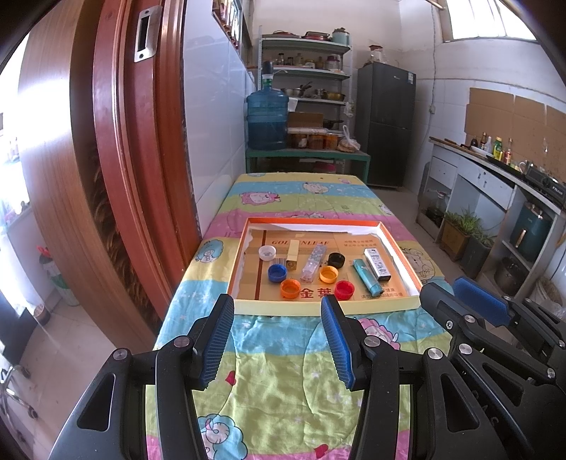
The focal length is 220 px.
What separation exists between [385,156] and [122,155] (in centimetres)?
248.8

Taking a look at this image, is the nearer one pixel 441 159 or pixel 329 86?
pixel 441 159

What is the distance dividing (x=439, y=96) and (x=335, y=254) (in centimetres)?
248.1

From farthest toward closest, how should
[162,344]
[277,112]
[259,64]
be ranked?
[259,64], [277,112], [162,344]

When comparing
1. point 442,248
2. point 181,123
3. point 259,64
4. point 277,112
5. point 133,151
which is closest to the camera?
point 133,151

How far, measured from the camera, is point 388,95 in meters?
1.693

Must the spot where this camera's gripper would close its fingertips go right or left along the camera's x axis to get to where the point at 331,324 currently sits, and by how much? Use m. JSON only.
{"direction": "right", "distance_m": 0.025}

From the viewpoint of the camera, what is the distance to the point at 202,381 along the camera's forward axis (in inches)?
2.50

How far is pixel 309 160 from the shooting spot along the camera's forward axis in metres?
2.091

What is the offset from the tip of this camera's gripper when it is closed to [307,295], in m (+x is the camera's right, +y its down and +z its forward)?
(0.044, 0.046, 0.194)

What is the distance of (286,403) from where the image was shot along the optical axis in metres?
0.191

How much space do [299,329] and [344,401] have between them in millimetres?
114

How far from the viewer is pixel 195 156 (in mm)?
402

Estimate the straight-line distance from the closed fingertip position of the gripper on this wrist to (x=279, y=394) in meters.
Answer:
0.150

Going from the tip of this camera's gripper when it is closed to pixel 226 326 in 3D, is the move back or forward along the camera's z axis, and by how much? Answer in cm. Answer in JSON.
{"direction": "back", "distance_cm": 2.6}

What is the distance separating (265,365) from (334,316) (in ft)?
0.586

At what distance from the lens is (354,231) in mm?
471

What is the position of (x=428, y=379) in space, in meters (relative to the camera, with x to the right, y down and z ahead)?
(0.052, 0.048, 0.051)

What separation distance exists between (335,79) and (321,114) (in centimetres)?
131.6

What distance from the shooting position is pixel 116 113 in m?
0.220

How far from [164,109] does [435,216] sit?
186.6cm

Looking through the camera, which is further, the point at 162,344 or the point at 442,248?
the point at 442,248

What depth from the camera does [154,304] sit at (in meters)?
0.470

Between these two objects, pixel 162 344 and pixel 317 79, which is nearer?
pixel 162 344

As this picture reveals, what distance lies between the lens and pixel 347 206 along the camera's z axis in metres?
0.605

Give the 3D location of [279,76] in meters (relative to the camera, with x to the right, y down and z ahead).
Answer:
(0.008, -1.917, 1.990)

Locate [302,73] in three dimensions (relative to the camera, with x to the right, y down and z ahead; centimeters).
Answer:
(25.8, -184.6, 184.8)
